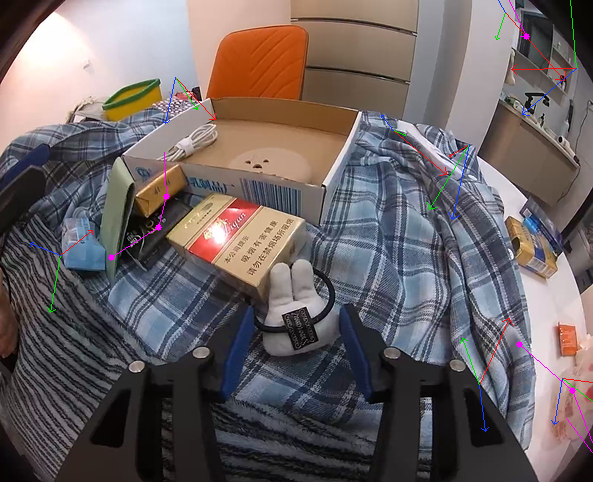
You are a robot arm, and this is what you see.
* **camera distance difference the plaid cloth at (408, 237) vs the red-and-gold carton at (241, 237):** 0.031 metres
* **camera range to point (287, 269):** 0.125 metres
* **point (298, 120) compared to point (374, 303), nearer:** Point (374, 303)
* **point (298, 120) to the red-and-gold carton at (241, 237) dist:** 0.230 metres
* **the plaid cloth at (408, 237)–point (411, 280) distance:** 0.040 metres
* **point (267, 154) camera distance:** 0.214 metres
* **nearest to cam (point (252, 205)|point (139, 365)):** Point (139, 365)
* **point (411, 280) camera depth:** 0.150 metres
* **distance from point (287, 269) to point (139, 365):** 0.089 metres
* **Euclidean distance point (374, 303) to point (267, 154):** 0.171 metres
